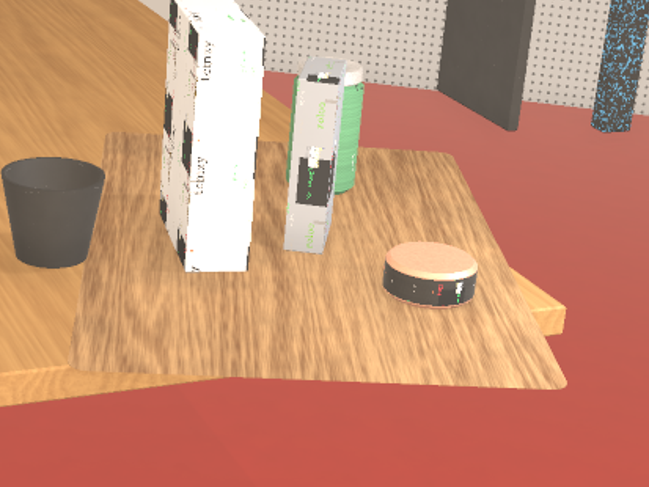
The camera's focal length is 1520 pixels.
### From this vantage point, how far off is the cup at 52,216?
~1.34 m

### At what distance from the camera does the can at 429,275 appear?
~1.34 m

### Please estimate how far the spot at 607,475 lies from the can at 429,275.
~1.13 m

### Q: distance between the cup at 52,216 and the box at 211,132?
~0.16 m

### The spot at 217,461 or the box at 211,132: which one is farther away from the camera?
The spot at 217,461

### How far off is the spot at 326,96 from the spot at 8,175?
~0.30 m

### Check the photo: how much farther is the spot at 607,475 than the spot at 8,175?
~0.99 m

